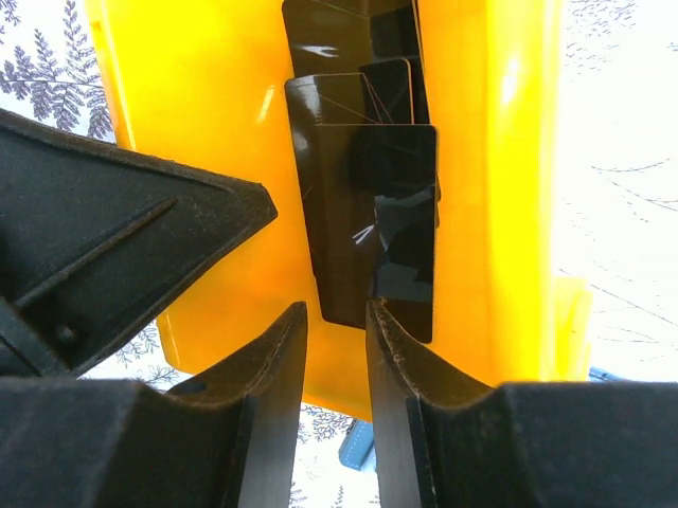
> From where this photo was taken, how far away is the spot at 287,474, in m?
0.098 m.
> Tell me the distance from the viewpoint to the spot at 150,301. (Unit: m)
0.119 m.
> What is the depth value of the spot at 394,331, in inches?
4.5 in.
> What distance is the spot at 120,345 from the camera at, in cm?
11.1 cm.
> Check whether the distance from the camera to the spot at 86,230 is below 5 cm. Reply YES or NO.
NO.
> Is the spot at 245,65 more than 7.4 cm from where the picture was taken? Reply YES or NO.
YES.
